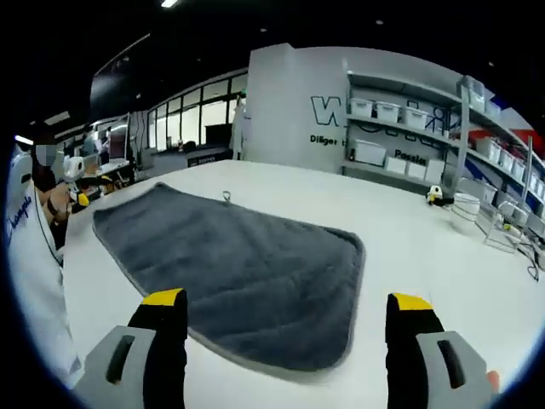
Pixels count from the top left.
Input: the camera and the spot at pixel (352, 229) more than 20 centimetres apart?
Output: Yes.
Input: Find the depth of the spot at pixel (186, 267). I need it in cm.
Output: The spot at pixel (186, 267) sits about 25.4 centimetres away.
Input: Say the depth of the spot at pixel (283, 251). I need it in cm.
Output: 31.5 centimetres, roughly.
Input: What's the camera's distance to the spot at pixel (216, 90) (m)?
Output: Maybe 3.392 metres.
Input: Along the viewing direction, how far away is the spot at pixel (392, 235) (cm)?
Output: 39.6 centimetres.
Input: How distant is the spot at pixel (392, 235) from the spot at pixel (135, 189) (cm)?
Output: 100.9 centimetres or so.
